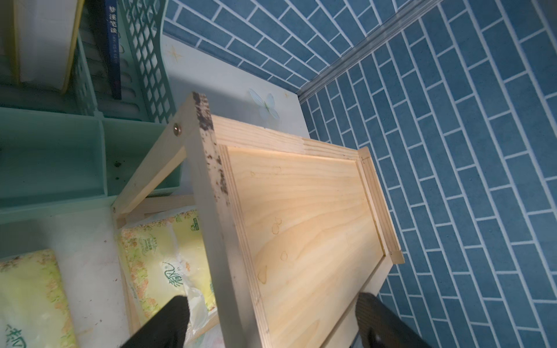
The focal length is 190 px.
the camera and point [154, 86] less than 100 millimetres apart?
No
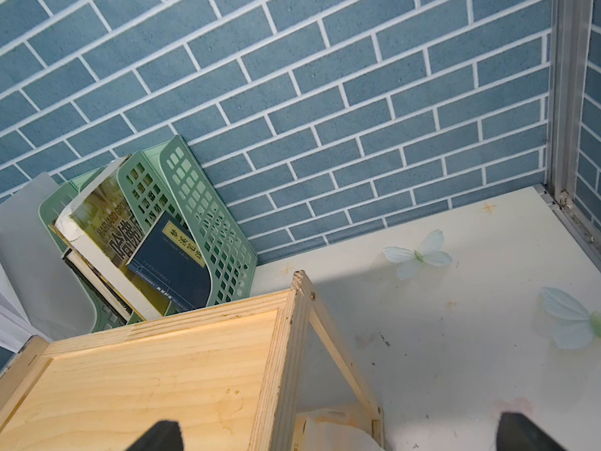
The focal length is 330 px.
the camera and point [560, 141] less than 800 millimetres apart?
Yes
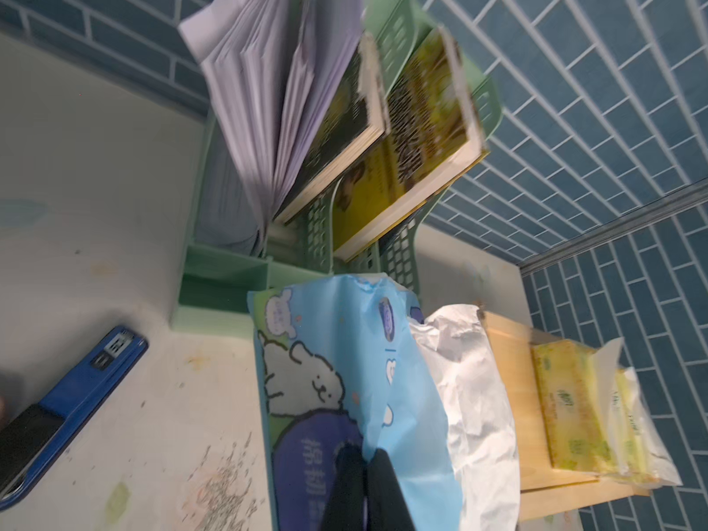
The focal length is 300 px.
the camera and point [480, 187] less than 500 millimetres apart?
No
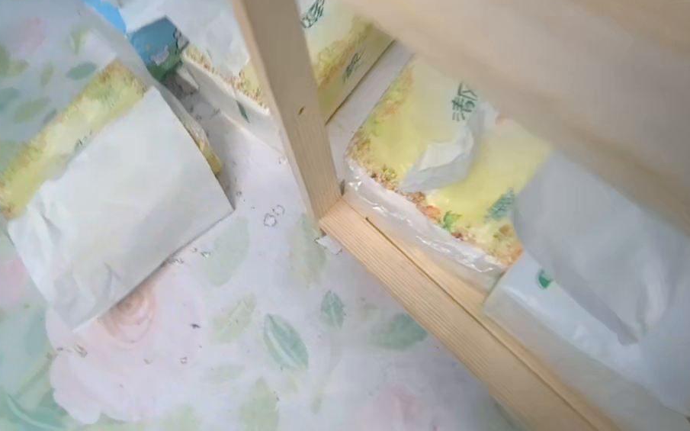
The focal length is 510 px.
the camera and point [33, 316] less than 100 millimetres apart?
No
